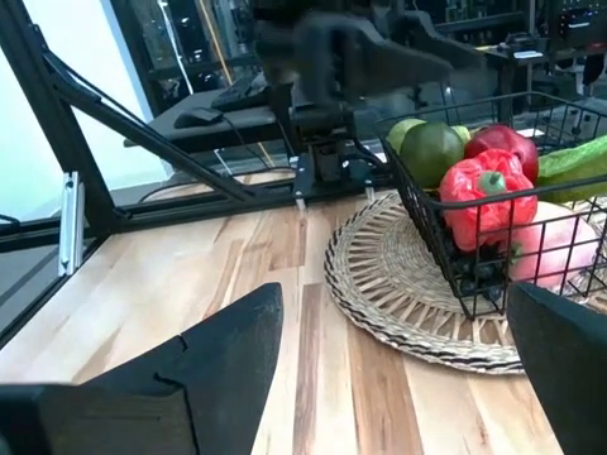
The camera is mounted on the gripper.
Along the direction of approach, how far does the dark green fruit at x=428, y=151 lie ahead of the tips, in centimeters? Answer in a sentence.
The approach depth from the fingertips to the dark green fruit at x=428, y=151 is about 29.3 centimeters.

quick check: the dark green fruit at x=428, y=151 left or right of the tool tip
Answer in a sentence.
With the gripper as reference, the dark green fruit at x=428, y=151 sits to the right.

